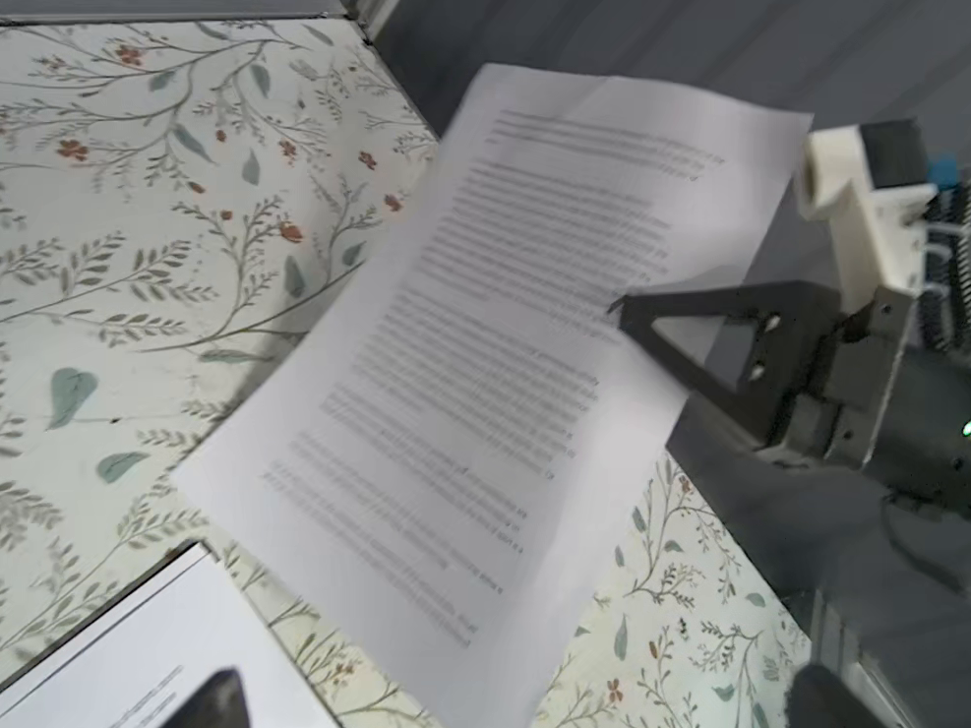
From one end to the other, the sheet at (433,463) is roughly 0.29 m.
